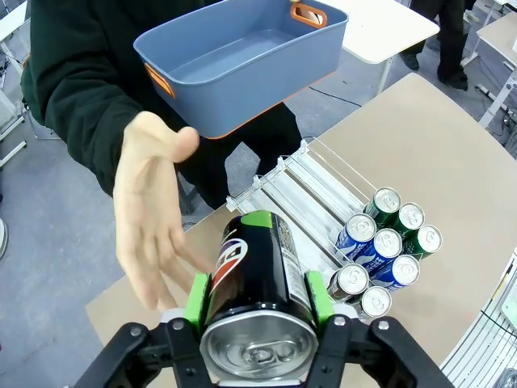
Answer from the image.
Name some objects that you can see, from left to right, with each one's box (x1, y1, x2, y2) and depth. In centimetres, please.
1. white table: [87, 74, 517, 364]; 70.8 cm
2. white wire rack: [227, 139, 376, 281]; 64.5 cm
3. white table: [319, 0, 439, 95]; 95.9 cm
4. blue soda can: [334, 213, 376, 260]; 46.2 cm
5. blue soda can: [355, 229, 402, 275]; 44.5 cm
6. green soda can: [364, 187, 401, 230]; 48.1 cm
7. blue soda can: [372, 255, 420, 291]; 42.1 cm
8. green soda can: [391, 202, 425, 240]; 46.4 cm
9. green soda can: [402, 225, 443, 260]; 44.2 cm

